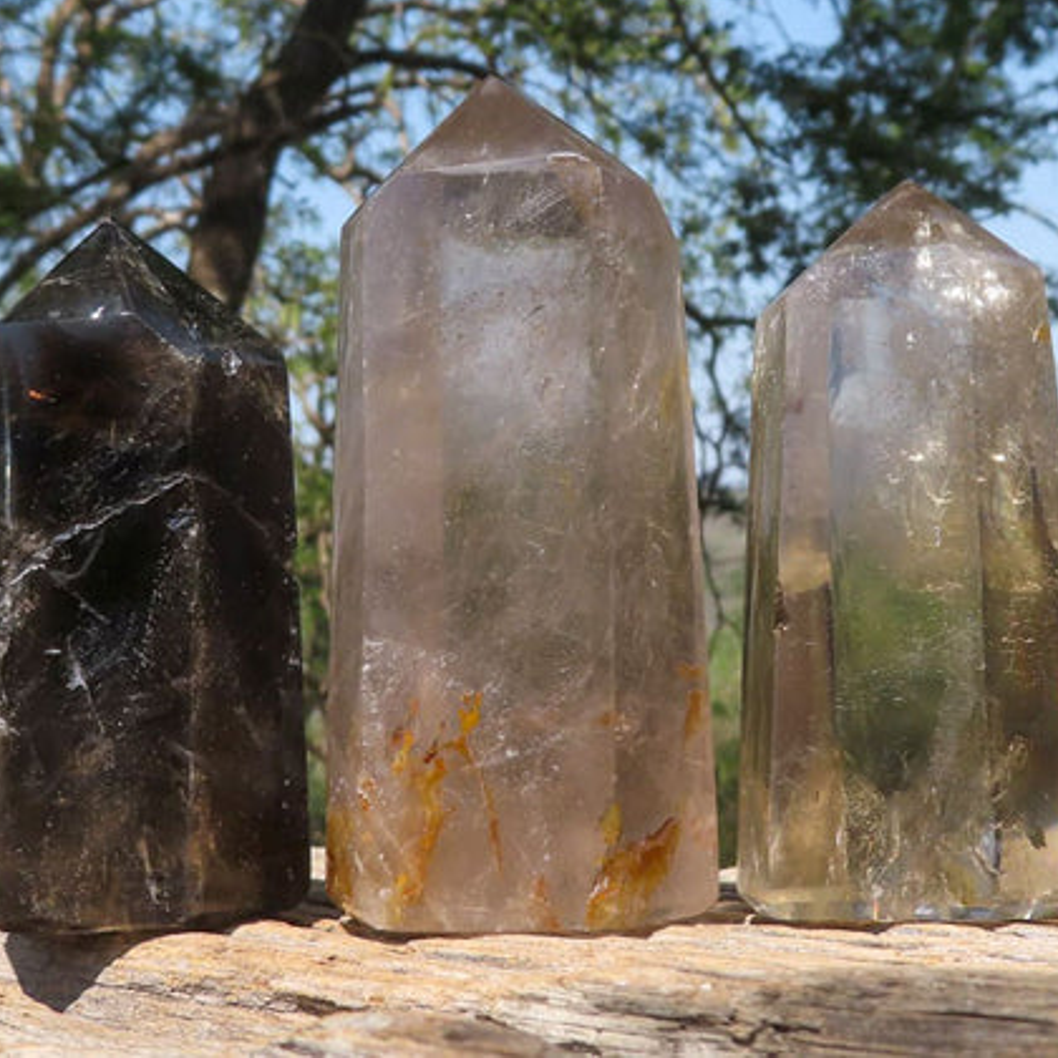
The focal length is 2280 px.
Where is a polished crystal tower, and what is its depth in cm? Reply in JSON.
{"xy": [517, 542], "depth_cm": 29.0}
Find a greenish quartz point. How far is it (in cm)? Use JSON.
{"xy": [915, 593], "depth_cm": 29.4}
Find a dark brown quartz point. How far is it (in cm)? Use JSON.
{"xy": [137, 605], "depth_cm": 29.7}
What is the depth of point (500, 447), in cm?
29.1
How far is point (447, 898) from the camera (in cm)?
28.6
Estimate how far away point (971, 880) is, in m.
0.288
